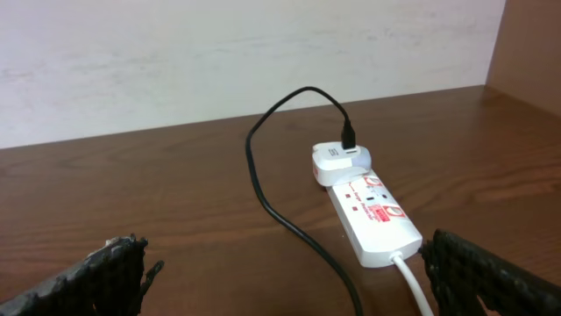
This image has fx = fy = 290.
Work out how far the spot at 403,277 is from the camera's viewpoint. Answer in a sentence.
The photo places the spot at 403,277 at a depth of 10.1in.

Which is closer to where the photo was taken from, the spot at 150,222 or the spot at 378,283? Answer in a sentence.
Weighing the spot at 150,222 against the spot at 378,283 for camera distance, the nearer is the spot at 378,283.

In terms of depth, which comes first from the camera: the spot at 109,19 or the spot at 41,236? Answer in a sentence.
Depth-wise, of the spot at 109,19 and the spot at 41,236, the nearer is the spot at 41,236.

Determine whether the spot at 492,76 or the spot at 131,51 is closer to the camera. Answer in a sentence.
From the camera's viewpoint, the closer of the spot at 492,76 and the spot at 131,51 is the spot at 131,51.

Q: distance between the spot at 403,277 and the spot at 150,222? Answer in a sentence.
Between the spot at 403,277 and the spot at 150,222, the distance is 11.5in.

